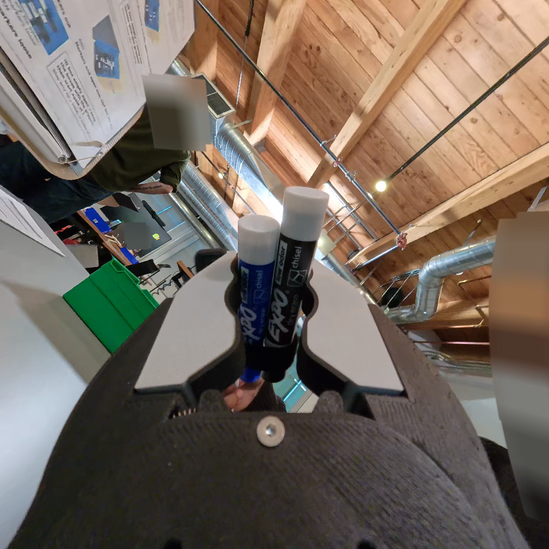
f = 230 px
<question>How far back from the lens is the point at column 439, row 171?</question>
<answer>2.27 meters</answer>
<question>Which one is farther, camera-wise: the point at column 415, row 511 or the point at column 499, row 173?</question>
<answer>the point at column 499, row 173</answer>
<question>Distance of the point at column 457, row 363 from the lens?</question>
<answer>2.94 meters</answer>
